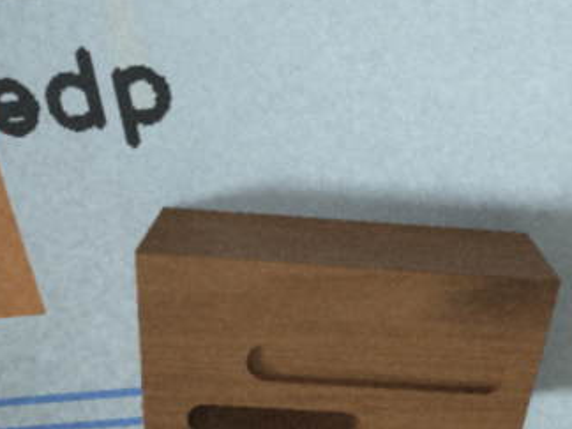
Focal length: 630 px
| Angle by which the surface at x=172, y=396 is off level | 0 deg |
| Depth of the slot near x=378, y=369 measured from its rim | 4 mm |
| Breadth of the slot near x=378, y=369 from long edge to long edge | 14 mm |
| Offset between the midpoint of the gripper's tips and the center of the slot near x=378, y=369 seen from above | 17 mm |
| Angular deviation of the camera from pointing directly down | 23 deg |
